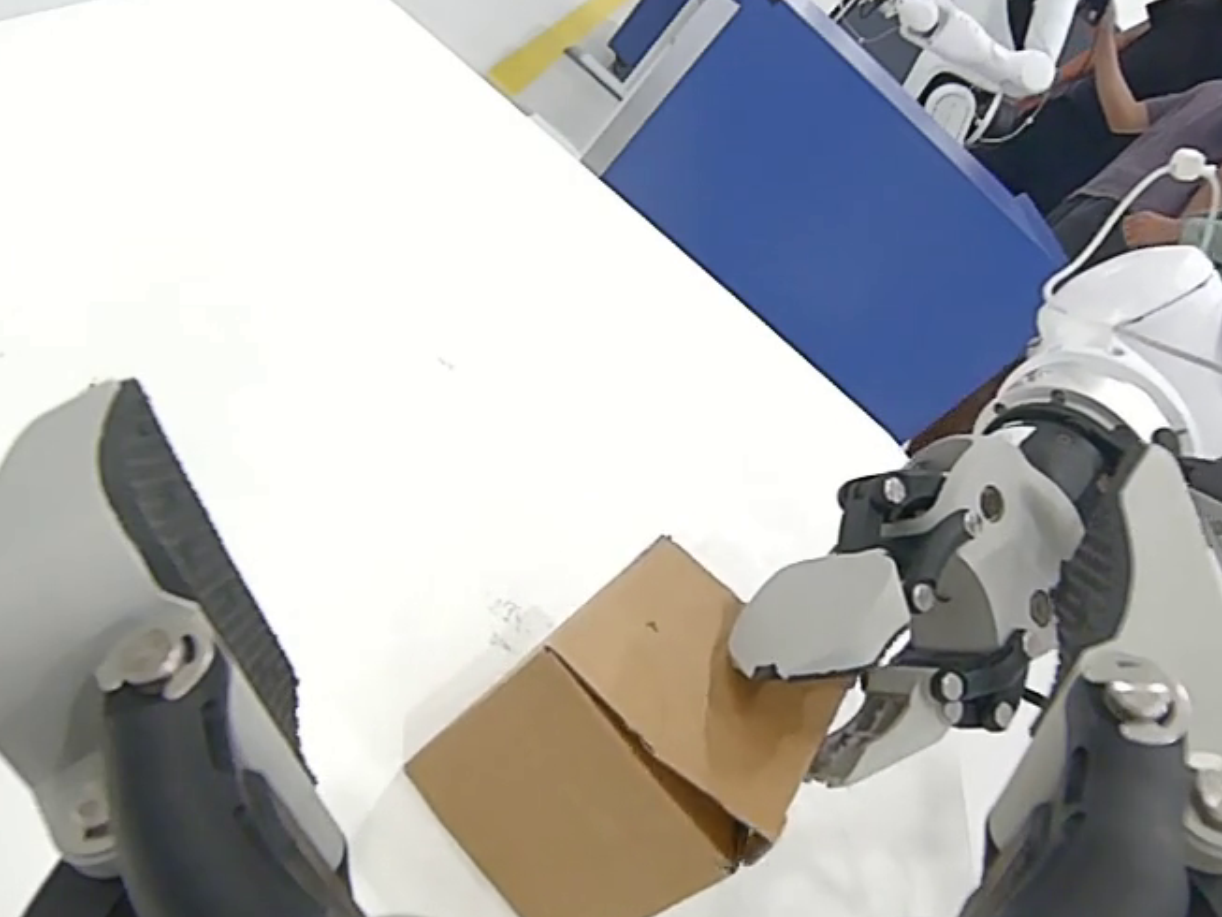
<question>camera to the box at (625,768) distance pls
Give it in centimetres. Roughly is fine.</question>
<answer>25</answer>
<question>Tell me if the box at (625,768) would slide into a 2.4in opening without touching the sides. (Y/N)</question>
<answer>N.</answer>
